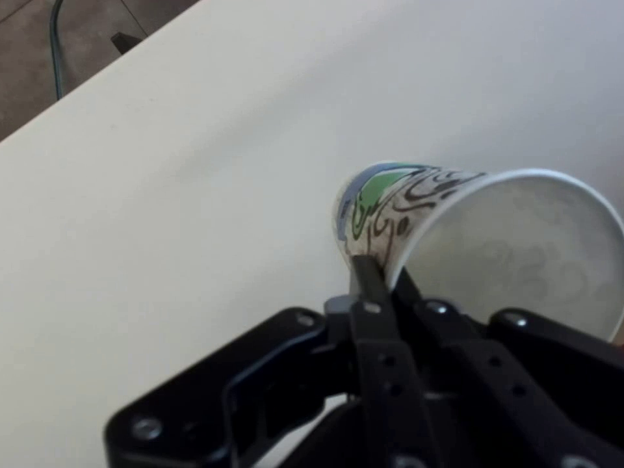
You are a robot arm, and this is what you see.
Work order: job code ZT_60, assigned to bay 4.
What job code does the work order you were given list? ZT_60
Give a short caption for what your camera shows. A black robotic gripper holds a patterned cup by its rim above a pale surface.
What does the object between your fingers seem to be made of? Paper or thin card
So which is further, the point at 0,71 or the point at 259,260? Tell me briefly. The point at 0,71 is further.
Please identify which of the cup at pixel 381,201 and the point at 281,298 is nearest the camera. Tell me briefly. Pretty sure it's the cup at pixel 381,201.
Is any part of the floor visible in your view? Yes, at the top left.
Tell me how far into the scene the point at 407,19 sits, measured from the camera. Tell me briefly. 31.6 cm, roughly.
